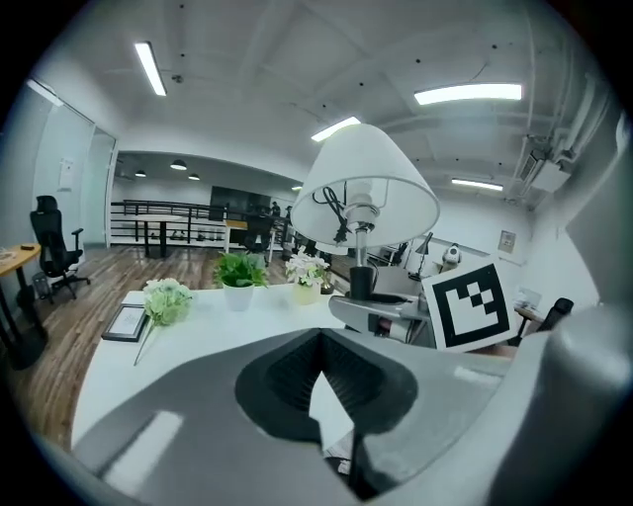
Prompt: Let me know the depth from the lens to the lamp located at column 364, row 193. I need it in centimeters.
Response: 22 centimeters

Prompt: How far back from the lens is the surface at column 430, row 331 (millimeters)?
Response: 94 millimeters

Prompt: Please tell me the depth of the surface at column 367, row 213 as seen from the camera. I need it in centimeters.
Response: 21 centimeters

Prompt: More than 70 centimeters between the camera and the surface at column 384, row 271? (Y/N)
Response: Y

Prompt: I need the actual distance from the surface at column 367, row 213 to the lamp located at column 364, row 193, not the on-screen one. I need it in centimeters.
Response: 4 centimeters

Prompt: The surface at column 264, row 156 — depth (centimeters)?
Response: 308 centimeters

